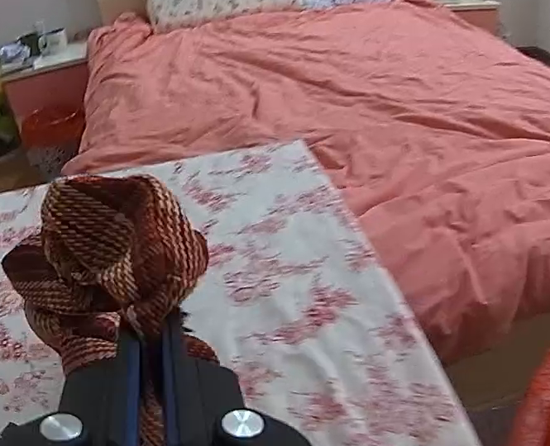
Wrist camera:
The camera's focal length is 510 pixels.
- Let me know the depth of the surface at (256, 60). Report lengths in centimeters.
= 156.9
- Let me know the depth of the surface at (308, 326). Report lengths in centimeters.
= 31.1
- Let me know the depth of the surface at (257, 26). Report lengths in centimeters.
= 189.1
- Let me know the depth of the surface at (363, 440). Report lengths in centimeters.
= 24.3
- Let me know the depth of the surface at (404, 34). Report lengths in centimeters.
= 171.9
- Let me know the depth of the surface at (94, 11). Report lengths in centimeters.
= 214.8
